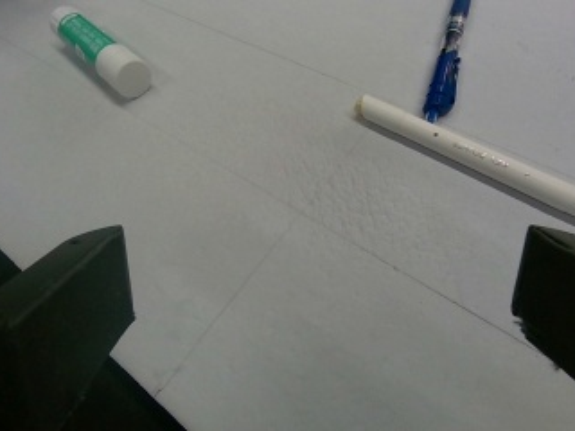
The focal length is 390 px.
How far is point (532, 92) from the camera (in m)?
0.229
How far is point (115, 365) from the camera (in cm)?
17.6
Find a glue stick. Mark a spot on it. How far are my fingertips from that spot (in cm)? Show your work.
Where the fingertips would meet: at (315, 237), depth: about 11.2 cm
Glue stick: at (123, 69), depth: about 24.0 cm
Forward = object depth - fingertip depth = 24.0 - 11.2 = 12.8 cm
Right of the fingertips: about -10.9 cm
Down from the fingertips: about -9.7 cm
Straight-line distance = sqrt(forward^2 + right^2 + down^2) = sqrt(12.8^2 + (-10.9)^2 + (-9.7)^2) = 19.4 cm
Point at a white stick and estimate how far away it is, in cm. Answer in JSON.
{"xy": [572, 200], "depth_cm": 18.7}
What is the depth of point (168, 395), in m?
0.168
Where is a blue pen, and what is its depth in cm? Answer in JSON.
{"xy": [441, 97], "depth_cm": 22.3}
